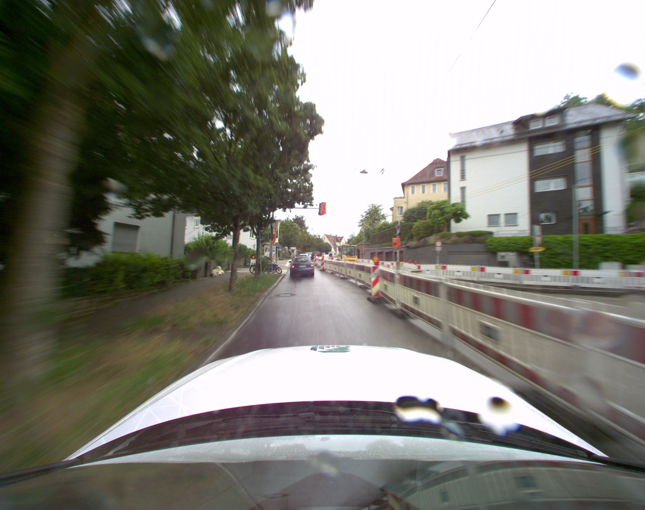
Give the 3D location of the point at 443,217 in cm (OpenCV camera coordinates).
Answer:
(880, -268, 1822)

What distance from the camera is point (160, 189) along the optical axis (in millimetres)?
6104

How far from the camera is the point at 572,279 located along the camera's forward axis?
13.4m

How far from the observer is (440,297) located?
4356 millimetres

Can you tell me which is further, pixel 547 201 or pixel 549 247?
pixel 547 201

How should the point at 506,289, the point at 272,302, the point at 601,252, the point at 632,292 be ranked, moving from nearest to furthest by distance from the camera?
1. the point at 506,289
2. the point at 272,302
3. the point at 632,292
4. the point at 601,252

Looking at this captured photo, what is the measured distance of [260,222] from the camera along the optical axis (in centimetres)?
1547

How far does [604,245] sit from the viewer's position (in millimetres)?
14143

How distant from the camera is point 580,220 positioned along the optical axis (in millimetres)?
17081

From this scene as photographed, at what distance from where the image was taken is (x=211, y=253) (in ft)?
58.1

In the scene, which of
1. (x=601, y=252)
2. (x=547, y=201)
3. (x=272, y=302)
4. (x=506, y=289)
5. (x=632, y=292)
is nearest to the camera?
(x=506, y=289)

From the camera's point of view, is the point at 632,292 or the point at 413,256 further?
the point at 413,256

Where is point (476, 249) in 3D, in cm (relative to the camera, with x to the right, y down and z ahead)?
(1065, -26, 1720)

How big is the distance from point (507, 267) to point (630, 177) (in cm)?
1285

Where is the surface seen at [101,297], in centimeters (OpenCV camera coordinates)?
(-642, 124, 688)

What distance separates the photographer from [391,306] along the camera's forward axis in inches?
267

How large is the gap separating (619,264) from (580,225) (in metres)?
4.21

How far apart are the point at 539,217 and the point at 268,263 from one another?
2000cm

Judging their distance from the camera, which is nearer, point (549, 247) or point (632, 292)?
point (632, 292)

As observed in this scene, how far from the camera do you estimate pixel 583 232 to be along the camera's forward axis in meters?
16.9

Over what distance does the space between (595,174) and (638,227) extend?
4.47m

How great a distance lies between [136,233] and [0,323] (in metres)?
8.34

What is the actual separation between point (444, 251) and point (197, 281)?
1664 centimetres
